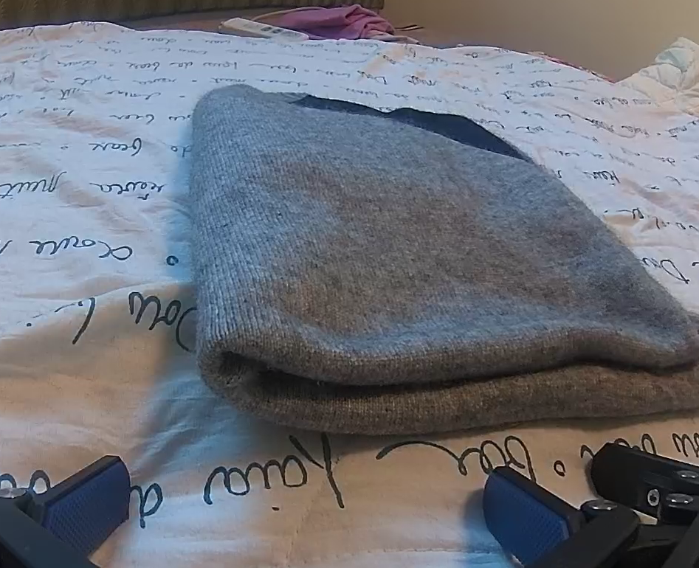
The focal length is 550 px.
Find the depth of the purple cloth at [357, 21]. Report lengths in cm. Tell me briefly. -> 102.8 centimetres from the camera.
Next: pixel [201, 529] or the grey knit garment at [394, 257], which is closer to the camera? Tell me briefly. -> Pixel [201, 529], by the look of it.
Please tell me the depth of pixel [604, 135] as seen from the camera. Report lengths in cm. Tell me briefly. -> Roughly 58.2 centimetres.
